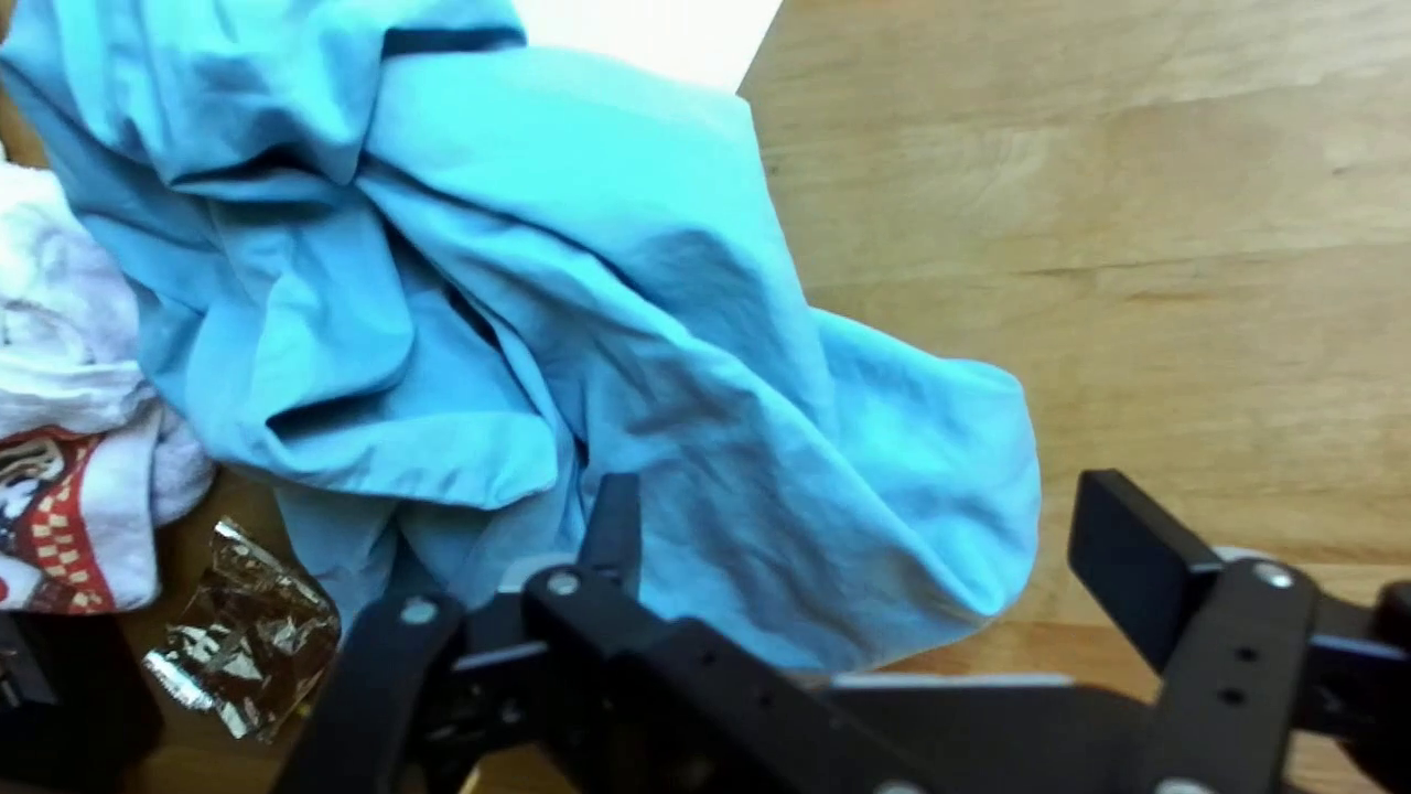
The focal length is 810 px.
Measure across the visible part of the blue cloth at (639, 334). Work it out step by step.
Real size ≈ 30.9 cm
Edge pixels: (134, 288), (996, 367)
Size in pixels = √((996 - 134)² + (367 - 288)²) = 866 px
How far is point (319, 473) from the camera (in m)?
0.229
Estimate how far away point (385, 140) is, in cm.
22.9
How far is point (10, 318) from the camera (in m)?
0.321
